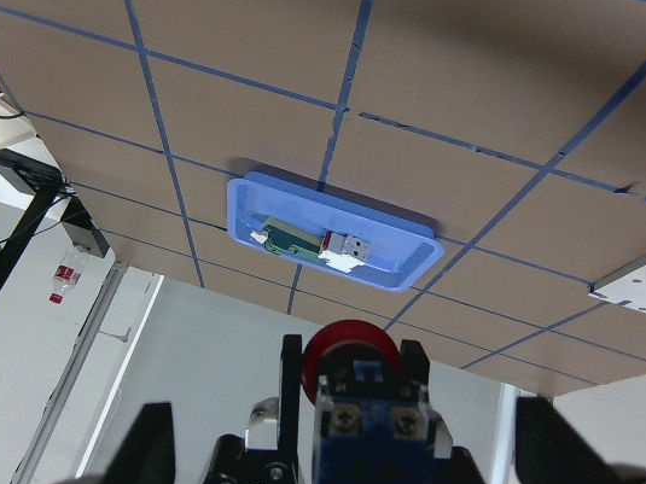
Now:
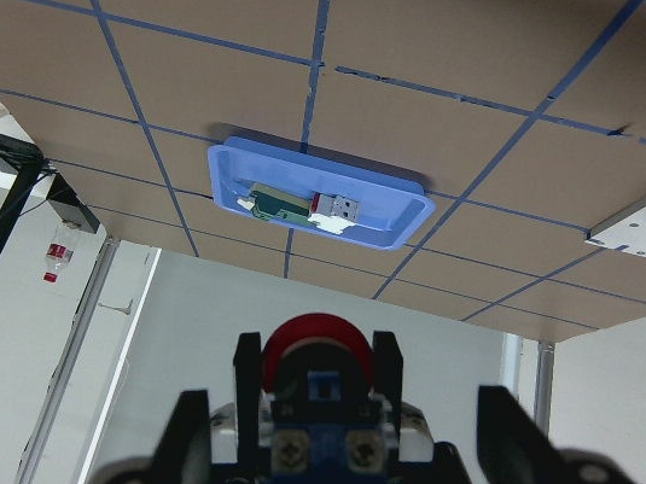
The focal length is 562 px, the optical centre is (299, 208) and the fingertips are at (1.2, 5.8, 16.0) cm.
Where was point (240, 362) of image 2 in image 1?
[287, 358]
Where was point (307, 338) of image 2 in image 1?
[345, 340]
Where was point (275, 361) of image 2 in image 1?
[316, 359]
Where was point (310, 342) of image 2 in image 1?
[349, 343]
